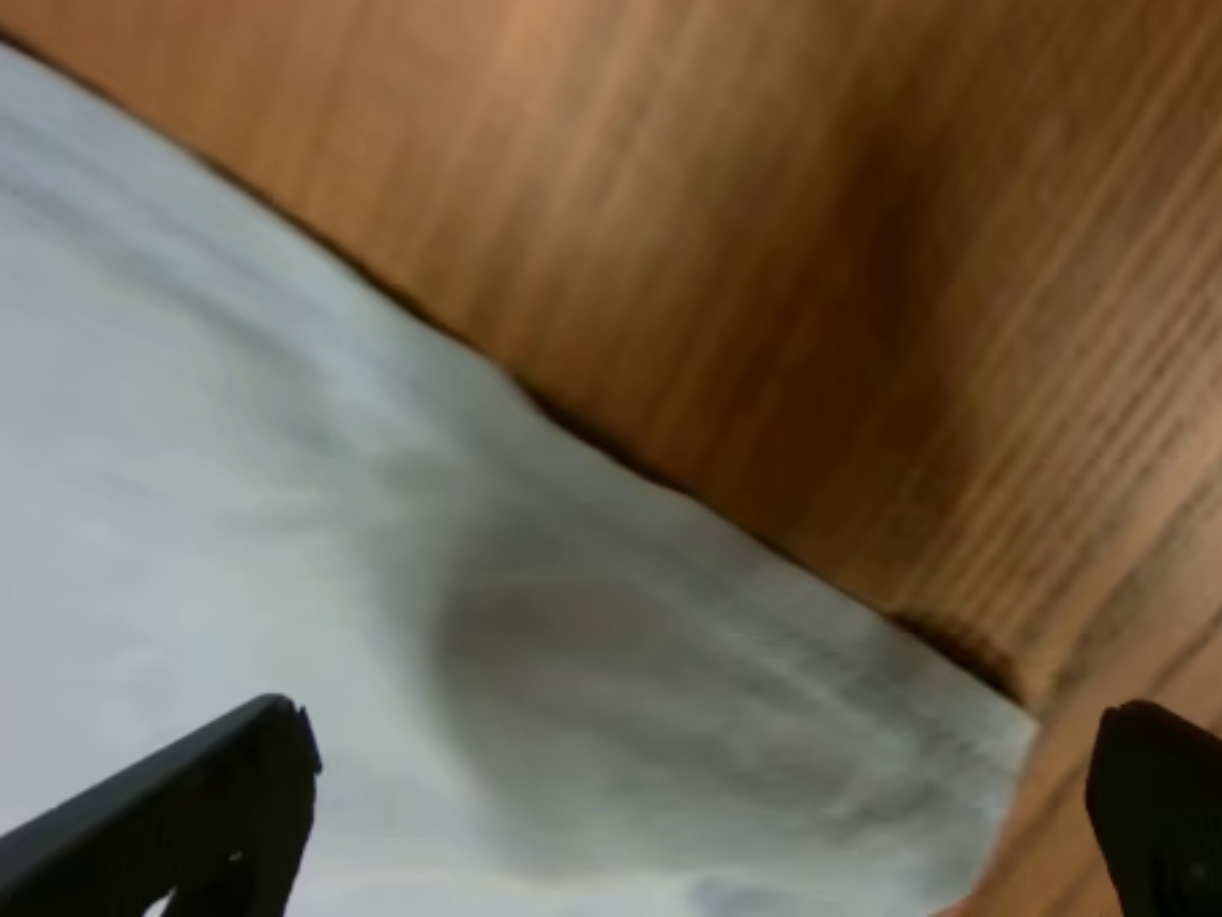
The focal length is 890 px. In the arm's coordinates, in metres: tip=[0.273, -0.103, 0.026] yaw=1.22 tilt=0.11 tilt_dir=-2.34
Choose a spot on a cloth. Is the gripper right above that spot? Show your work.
Cloth: pixel (208, 495)
Going straight down, the gripper lands at: (727, 565)
Offset right in the image ≈ -0.081 m
Offset up in the image ≈ 0.006 m
Image right, in the arm's axes = (cos(yaw), sin(yaw)) = (cos(1.22), sin(1.22)) = (0.344, 0.939)
Image up, in the arm's axes = (-sin(yaw), cos(yaw)) = (-0.939, 0.344)
Move = offset right × image right + offset up × image up = -0.081 × (0.344, 0.939) + 0.006 × (-0.939, 0.344) = (-0.033, -0.074) m
New position = tip + move = (0.273, -0.103) + (-0.033, -0.074) = (0.240, -0.177) m
Length of the move = √((-0.033)² + (-0.074)²) = 0.081 m
Lined up (within 0.02 m)? 0.081 ≥ 0.02, so no
